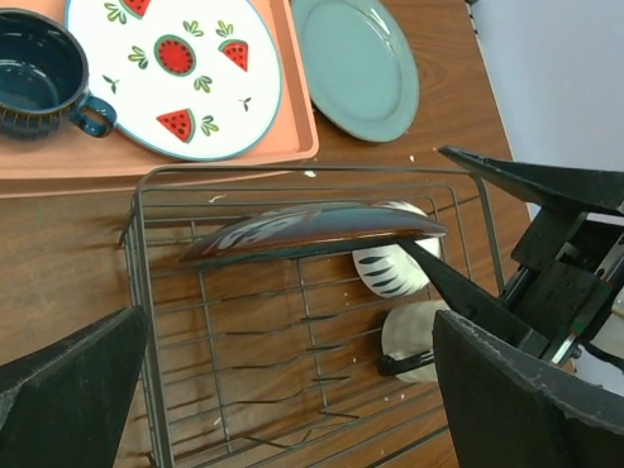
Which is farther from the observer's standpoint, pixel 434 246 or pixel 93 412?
pixel 434 246

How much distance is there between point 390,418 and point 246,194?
0.992 feet

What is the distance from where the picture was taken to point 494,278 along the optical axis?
741 mm

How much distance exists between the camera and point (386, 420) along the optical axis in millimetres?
560

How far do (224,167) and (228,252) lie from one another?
165 mm

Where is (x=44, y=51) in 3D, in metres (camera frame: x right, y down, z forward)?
(-0.193, -0.132, 0.354)

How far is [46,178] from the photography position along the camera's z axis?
35.8 centimetres

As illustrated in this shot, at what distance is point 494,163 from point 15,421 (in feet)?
0.883

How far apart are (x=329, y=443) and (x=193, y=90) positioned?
0.376 metres

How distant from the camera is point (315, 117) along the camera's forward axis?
57.7 cm

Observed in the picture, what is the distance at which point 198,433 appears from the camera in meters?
0.426

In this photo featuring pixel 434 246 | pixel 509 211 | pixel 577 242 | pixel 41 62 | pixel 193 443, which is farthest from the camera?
pixel 509 211

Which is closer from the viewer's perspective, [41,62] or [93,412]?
[93,412]

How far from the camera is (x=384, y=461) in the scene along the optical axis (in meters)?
0.538

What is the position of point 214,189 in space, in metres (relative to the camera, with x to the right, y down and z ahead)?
(-0.093, -0.043, 0.472)

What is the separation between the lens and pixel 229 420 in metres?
0.445

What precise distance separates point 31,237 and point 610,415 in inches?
15.76

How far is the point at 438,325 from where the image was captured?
13.8cm

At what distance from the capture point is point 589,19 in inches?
30.21

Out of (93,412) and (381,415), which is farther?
(381,415)

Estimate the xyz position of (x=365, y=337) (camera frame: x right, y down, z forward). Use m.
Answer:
(0.060, 0.116, 0.557)

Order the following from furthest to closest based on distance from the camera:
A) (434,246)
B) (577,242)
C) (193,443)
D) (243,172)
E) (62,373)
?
(434,246) → (243,172) → (193,443) → (577,242) → (62,373)

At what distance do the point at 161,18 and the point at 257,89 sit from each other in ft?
0.356
